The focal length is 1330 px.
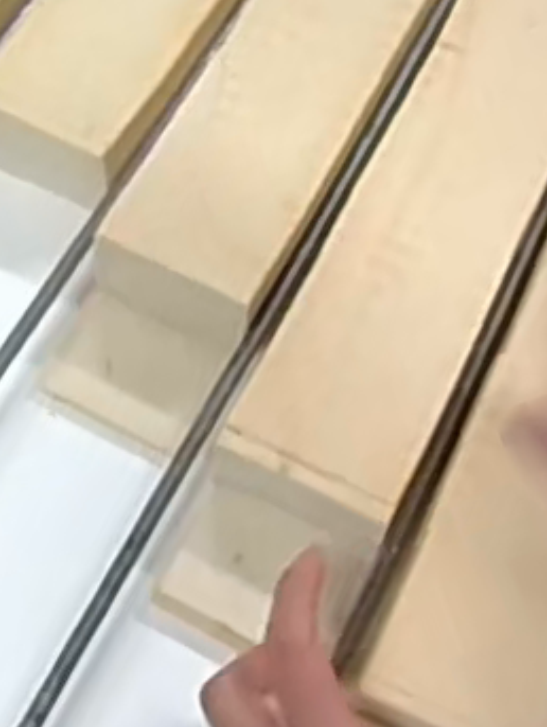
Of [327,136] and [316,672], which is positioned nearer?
[316,672]

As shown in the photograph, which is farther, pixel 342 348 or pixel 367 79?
pixel 367 79

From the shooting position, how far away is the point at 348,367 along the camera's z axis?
0.552 meters

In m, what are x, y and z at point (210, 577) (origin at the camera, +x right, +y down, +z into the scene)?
(-0.026, 0.087, 0.543)

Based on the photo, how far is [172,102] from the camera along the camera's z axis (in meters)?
0.617

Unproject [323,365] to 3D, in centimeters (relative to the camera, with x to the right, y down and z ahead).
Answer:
(2.0, 0.1, 55.3)

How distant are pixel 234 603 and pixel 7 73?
0.862 ft

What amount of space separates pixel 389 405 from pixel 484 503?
0.177 feet

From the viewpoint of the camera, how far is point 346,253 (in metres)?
0.582

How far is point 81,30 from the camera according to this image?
63.0 cm

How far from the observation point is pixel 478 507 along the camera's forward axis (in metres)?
0.532

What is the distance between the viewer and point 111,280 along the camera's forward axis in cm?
61.3

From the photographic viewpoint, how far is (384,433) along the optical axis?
0.540 m

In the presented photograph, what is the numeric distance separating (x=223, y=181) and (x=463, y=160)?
110 mm

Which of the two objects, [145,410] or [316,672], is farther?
[145,410]

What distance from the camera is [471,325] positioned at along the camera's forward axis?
564mm

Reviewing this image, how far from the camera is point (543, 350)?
551mm

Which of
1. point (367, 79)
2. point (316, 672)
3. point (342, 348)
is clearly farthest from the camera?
point (367, 79)

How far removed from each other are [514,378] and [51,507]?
206mm

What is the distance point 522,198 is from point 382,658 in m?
0.219

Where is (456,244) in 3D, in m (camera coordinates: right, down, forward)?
(0.080, -0.052, 0.582)

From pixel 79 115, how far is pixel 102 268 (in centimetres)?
7.1

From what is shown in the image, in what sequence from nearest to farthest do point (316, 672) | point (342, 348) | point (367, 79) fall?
point (316, 672)
point (342, 348)
point (367, 79)
